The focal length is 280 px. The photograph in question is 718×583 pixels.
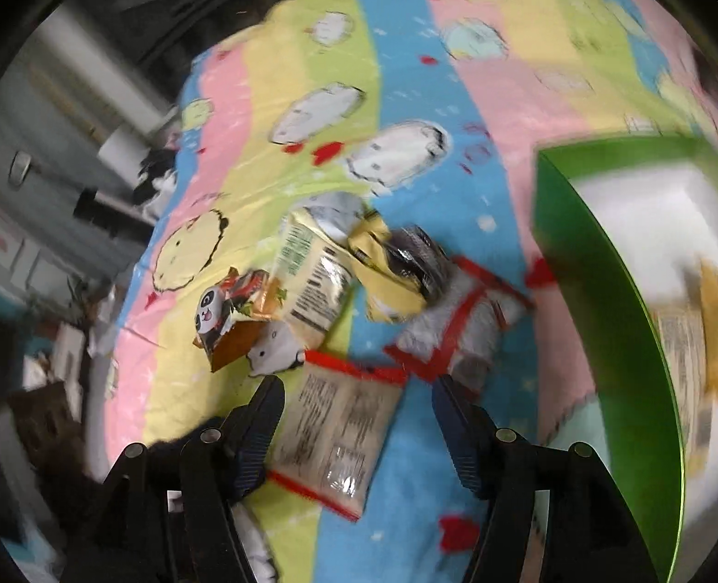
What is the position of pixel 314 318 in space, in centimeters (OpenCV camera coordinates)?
(-2.8, 1.7, 17.8)

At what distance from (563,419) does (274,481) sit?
17.8cm

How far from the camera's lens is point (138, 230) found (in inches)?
40.59

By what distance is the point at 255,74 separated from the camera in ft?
1.312

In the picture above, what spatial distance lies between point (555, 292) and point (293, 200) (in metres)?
0.252

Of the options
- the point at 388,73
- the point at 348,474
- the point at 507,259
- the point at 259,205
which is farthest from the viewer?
the point at 388,73

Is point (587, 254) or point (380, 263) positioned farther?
point (380, 263)

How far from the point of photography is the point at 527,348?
0.137 m

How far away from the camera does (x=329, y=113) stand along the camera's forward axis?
14.08 inches

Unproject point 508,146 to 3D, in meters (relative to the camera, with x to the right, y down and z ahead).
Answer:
(0.134, -0.133, 0.207)

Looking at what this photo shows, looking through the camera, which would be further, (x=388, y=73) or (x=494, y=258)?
(x=388, y=73)

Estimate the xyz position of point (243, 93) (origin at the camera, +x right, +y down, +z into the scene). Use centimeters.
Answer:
(-22.3, -38.8, 42.1)

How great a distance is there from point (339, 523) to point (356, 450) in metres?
0.053

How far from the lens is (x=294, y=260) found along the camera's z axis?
0.179m

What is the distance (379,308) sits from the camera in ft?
0.500

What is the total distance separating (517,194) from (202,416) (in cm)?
31.8

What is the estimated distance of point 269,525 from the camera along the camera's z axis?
135mm

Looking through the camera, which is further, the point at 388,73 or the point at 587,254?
the point at 388,73

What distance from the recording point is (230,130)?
0.446m

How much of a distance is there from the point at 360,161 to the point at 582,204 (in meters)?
0.226

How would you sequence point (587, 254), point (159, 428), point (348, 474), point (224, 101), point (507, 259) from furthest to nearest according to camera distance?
point (224, 101)
point (159, 428)
point (507, 259)
point (348, 474)
point (587, 254)

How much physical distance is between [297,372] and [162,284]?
10.33 inches

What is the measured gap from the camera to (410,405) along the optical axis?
149 mm
